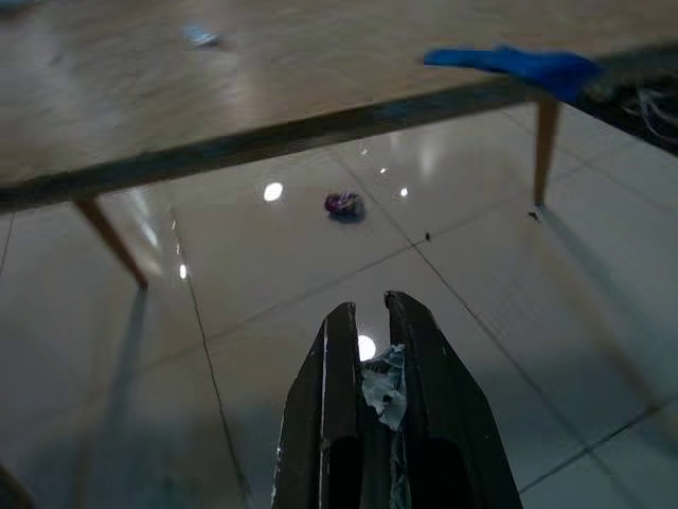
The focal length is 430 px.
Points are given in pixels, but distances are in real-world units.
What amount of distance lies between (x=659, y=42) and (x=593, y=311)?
83.4 cm

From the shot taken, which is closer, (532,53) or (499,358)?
(532,53)

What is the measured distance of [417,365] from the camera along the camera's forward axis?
77 mm

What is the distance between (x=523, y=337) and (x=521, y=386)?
106 millimetres

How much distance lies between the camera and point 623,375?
0.810 m

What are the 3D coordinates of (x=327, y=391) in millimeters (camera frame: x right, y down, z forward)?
(-2, 25, 73)

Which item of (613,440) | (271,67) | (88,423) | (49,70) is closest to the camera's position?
(271,67)

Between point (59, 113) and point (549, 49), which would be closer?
point (549, 49)

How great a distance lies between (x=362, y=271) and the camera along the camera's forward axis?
109.1 centimetres

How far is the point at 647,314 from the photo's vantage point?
34.40 inches

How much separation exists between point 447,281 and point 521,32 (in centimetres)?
82.7

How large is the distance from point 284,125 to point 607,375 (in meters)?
0.868

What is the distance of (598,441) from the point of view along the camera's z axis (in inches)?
29.89

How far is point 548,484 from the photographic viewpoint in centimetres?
72.7

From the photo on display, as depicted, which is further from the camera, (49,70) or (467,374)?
(49,70)

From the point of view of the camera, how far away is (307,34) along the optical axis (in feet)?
0.966

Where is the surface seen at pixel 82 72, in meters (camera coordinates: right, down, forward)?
(-0.204, -0.139, 0.337)

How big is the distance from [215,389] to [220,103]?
81.0 cm

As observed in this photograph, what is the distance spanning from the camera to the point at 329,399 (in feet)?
0.235

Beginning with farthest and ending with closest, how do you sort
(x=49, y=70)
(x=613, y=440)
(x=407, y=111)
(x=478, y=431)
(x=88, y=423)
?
(x=88, y=423)
(x=613, y=440)
(x=49, y=70)
(x=407, y=111)
(x=478, y=431)

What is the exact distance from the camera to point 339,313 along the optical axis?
0.320 feet

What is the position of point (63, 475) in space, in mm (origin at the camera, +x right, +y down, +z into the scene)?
(-546, 455, 841)

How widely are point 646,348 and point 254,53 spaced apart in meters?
0.920
